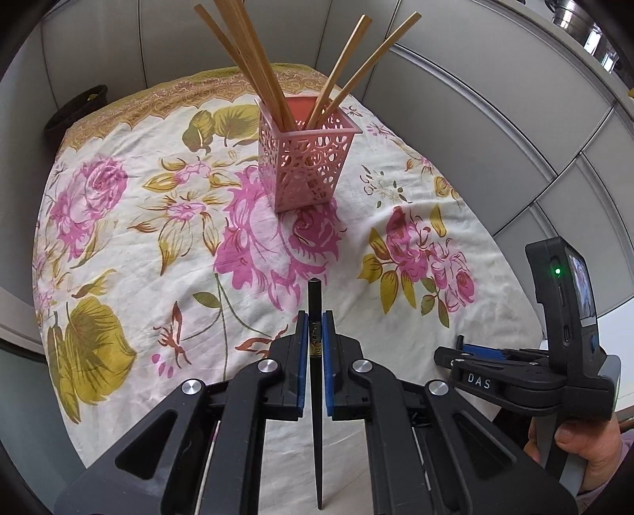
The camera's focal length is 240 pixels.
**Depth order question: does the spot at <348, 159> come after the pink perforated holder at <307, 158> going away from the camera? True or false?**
True.

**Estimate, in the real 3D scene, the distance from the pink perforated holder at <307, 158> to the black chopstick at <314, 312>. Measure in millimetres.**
Roughly 141 mm.

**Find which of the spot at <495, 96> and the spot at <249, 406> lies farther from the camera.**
The spot at <495, 96>.

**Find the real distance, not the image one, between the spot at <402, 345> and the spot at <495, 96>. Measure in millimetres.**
Roughly 705 mm.

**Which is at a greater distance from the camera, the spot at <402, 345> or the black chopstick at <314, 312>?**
The spot at <402, 345>.

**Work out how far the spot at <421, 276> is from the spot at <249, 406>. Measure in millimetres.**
Roughly 238 mm.

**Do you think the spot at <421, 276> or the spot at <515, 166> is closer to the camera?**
The spot at <421, 276>.

